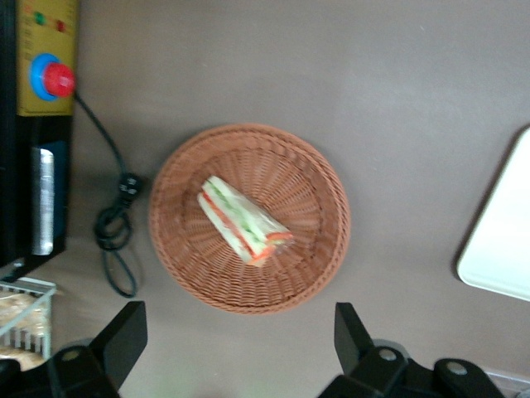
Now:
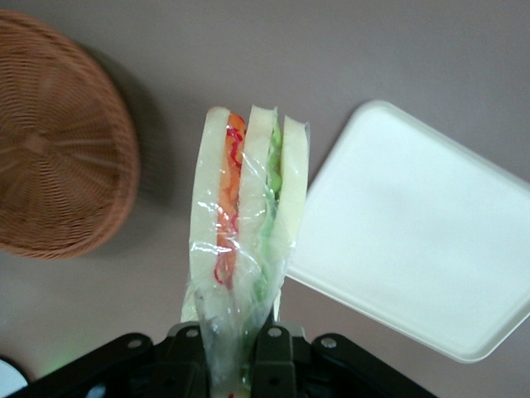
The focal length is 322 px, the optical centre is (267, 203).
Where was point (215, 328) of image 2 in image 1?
moved
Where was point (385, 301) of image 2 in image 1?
out of view
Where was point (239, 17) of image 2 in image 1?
[408, 83]
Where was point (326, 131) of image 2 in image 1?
[493, 156]
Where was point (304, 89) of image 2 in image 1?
[469, 127]
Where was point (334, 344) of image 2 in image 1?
on the gripper
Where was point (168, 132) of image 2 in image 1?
[354, 186]
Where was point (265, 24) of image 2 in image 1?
[431, 83]
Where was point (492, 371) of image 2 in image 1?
out of view
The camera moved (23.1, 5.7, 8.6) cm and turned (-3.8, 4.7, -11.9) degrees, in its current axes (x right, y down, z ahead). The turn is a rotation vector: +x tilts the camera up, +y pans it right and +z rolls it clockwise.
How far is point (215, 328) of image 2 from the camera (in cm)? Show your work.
Same point in image 1: it moved, so can't triangulate
Depth ~ 11.3 cm
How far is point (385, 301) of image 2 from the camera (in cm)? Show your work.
Same point in image 1: out of view, so can't triangulate
Depth ~ 48.3 cm
